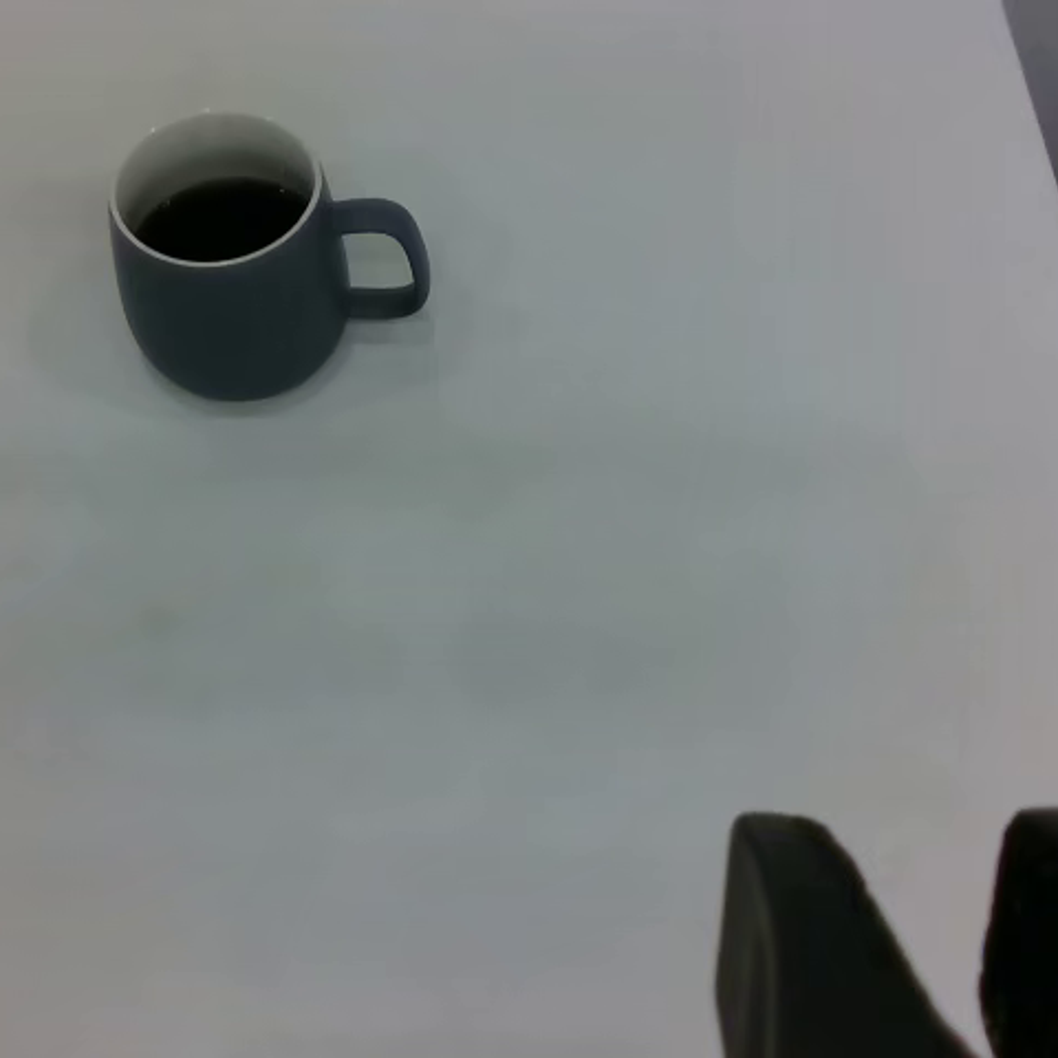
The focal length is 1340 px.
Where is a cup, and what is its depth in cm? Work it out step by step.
Position in the image: (232, 309)
Edges: (177, 122), (326, 362)
Size in the image = √((326 - 177)² + (362 - 122)²) = 282 px
True size ≈ 11.4 cm
Depth = focal length · true size / size in the image = 1340 · 11.4 / 282 = 54.2 cm
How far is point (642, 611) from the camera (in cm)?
52.3
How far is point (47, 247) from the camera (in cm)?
62.4
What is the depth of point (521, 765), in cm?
49.3
